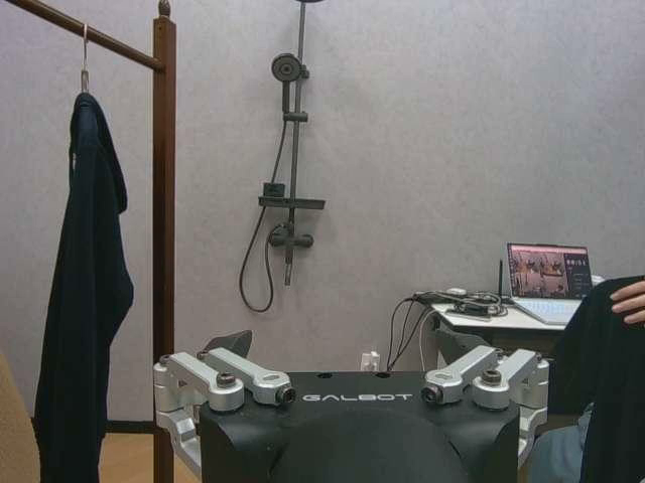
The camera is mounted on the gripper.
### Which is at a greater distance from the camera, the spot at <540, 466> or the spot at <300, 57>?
the spot at <300, 57>

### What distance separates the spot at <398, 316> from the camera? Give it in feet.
5.1 feet

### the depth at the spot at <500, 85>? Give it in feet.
4.9 feet

